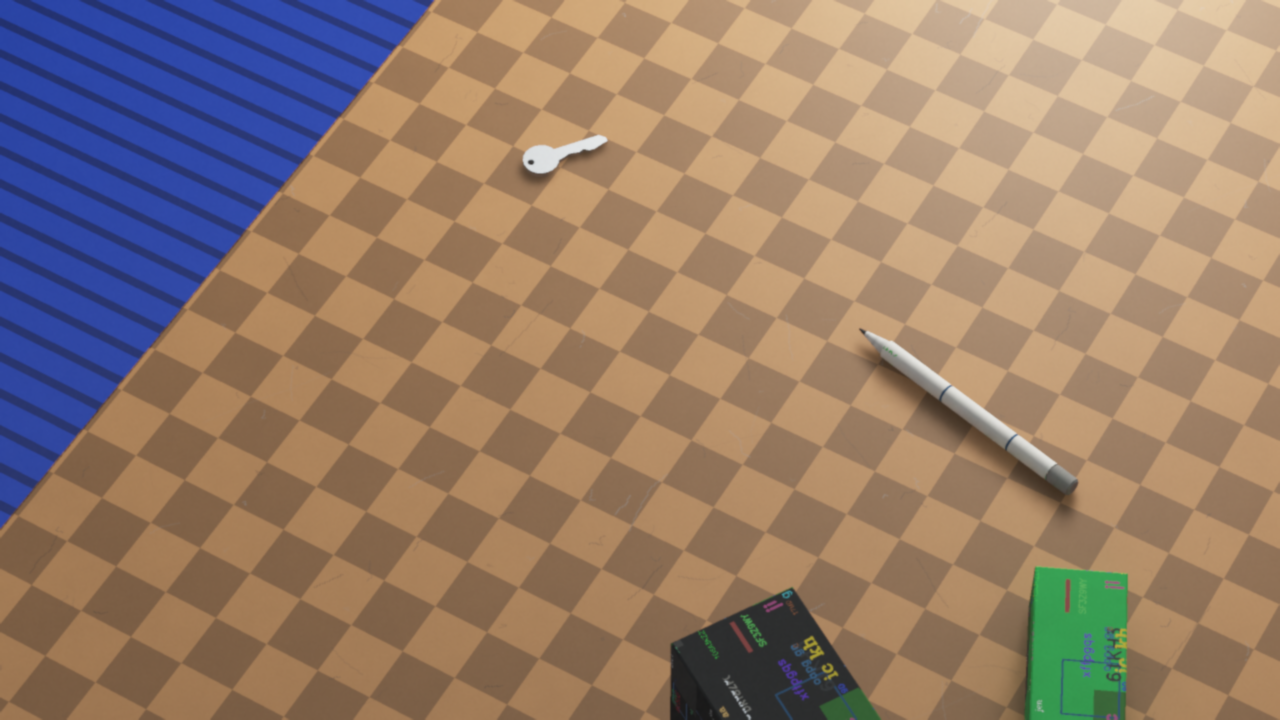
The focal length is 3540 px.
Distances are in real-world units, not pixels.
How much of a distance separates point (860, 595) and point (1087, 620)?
121 mm

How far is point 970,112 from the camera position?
1962 millimetres

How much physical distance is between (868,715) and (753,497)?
28.4 cm

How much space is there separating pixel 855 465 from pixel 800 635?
26.7 cm

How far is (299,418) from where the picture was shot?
6.043 feet

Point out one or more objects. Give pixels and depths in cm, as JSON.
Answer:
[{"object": "key", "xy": [552, 157], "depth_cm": 193.9}]

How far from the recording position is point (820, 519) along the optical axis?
1.80 metres

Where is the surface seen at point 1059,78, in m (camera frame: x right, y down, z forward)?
(0.234, -0.157, 1.976)

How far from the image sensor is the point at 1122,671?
67.10 inches

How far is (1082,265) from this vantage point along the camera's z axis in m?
1.90

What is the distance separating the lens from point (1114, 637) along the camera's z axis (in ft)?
5.63

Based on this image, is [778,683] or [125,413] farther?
[125,413]

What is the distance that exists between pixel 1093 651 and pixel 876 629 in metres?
0.12

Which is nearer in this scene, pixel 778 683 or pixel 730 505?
pixel 778 683

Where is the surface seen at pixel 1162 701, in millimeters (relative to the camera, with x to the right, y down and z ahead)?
(257, 168, 1740)

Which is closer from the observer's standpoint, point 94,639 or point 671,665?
point 671,665

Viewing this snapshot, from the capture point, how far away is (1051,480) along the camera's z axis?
1.81 meters

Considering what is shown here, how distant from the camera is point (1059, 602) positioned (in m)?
1.73
